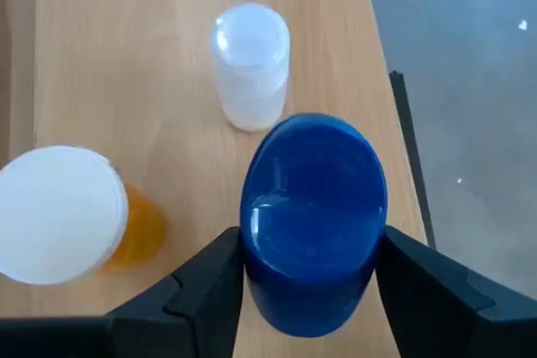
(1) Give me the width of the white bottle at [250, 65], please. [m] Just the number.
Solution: 0.030
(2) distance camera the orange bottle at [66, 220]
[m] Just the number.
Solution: 0.113
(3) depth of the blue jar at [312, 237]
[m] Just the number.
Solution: 0.091
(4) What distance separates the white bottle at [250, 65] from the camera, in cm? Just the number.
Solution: 13.5
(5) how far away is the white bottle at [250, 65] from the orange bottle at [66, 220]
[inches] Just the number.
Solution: 3.2
